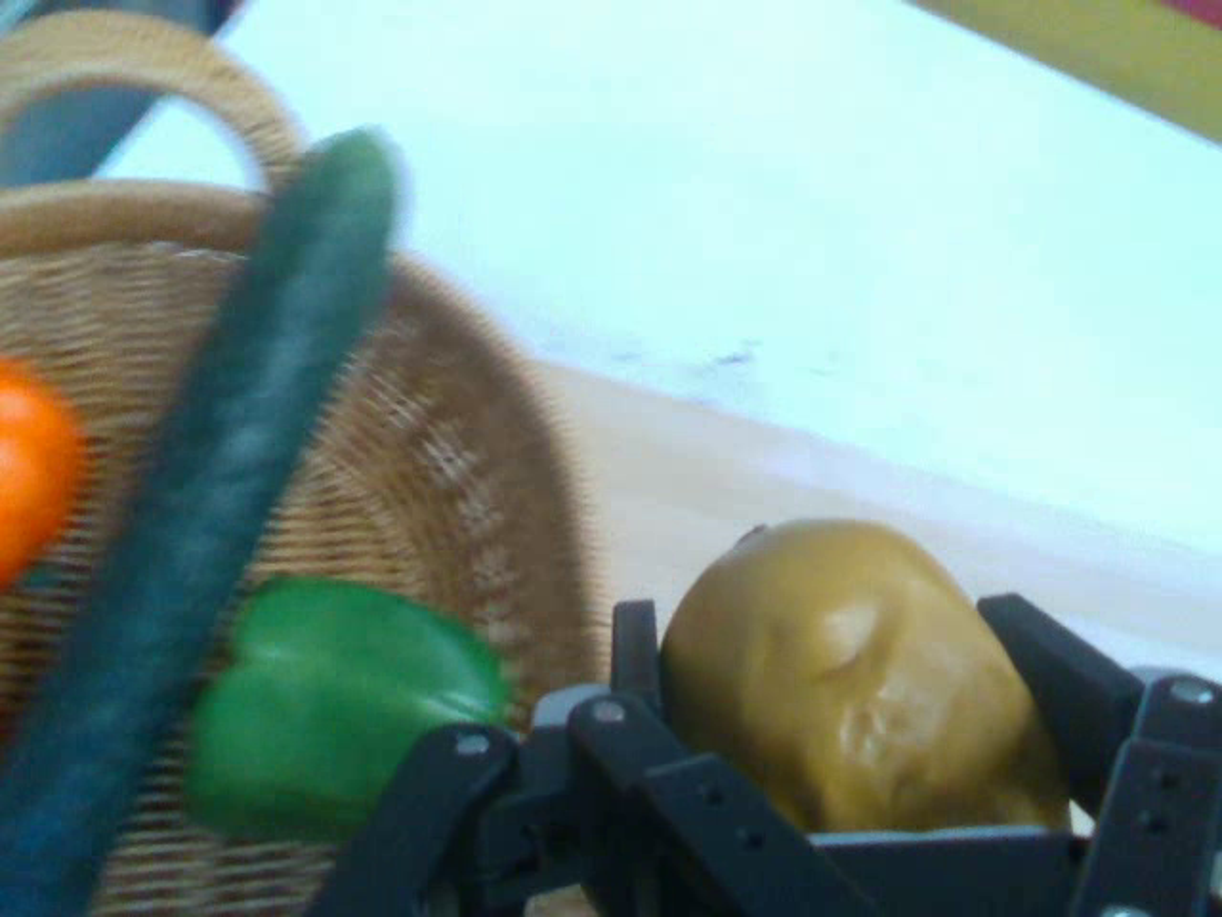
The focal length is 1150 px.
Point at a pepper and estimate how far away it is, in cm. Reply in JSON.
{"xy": [335, 700], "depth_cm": 30.3}
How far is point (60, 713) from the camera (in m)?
0.282
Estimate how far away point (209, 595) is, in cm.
29.6
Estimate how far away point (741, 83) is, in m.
0.528
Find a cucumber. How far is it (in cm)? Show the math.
Pixel: (210, 495)
Edges: (133, 499), (253, 556)
Size in pixels = √((253 − 133)² + (556 − 499)²) = 133 px
True size ≈ 3.3 cm
Depth = focal length × true size / size in pixels = 1150 × 3.3 / 133 = 28.5 cm
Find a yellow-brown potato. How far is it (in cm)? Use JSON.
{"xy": [862, 681], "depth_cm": 14.3}
